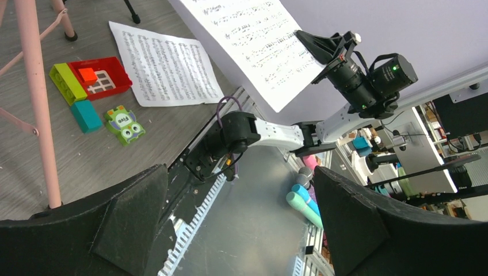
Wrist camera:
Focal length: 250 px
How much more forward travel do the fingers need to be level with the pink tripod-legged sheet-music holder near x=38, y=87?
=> Around 10.8 centimetres to go.
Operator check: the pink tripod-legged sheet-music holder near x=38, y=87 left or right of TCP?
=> Left, as far as I can tell.
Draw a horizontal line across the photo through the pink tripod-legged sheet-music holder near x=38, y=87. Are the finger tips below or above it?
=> The finger tips appear below the pink tripod-legged sheet-music holder near x=38, y=87 in the photo.
